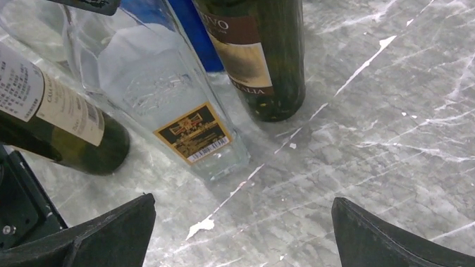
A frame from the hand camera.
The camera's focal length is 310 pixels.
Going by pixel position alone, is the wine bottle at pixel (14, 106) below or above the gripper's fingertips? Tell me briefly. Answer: The wine bottle at pixel (14, 106) appears above the gripper's fingertips in the photo.
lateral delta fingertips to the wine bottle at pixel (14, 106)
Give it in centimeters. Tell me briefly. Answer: Close to 17.9cm left.
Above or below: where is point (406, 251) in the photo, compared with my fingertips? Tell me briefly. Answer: In the photo, point (406, 251) is below the fingertips.
